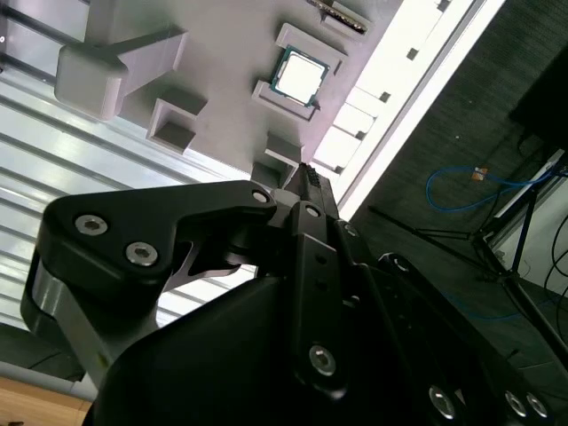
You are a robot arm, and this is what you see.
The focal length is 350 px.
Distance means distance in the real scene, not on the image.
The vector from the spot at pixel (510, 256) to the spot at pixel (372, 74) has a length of 125.2 centimeters.
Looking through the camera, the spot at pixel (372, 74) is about 30.1 centimeters away.
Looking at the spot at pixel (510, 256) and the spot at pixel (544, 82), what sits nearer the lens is the spot at pixel (544, 82).
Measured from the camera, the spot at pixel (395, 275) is 12.0 centimeters away.
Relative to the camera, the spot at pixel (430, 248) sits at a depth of 141.8 centimeters.
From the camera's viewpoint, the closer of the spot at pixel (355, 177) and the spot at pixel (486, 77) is the spot at pixel (355, 177).
